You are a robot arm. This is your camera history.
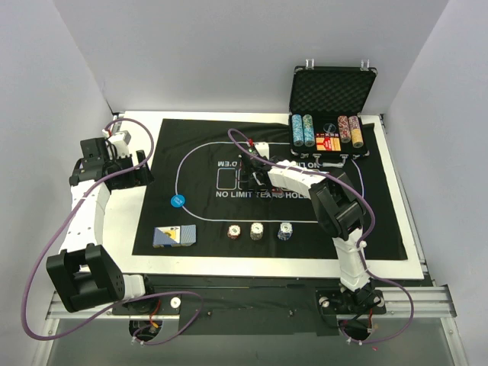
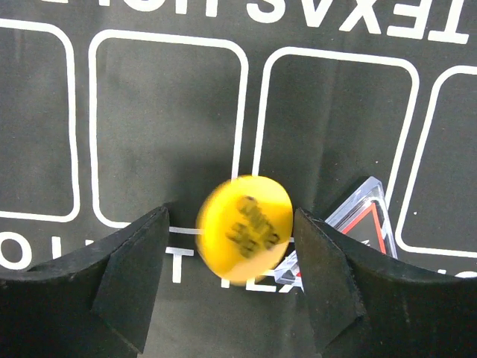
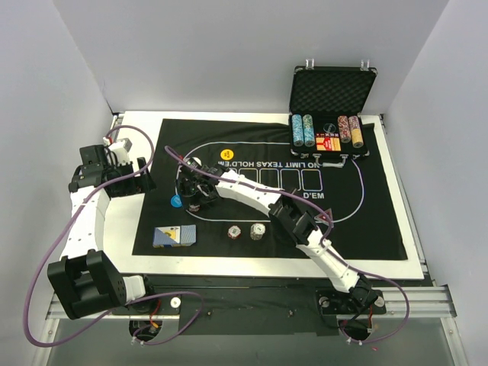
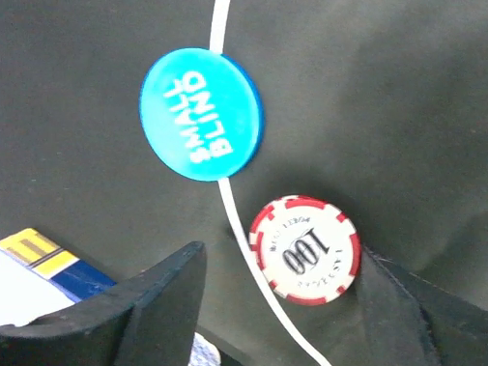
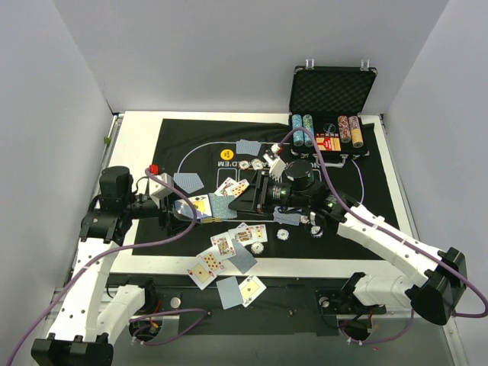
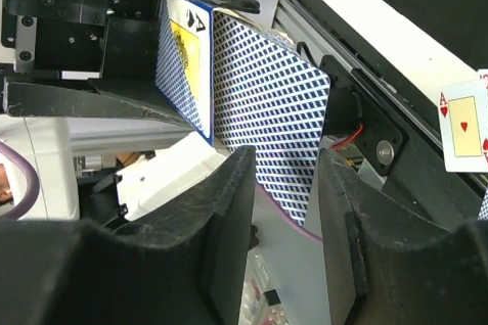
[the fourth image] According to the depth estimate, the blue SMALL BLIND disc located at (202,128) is 15 centimetres from the camera.
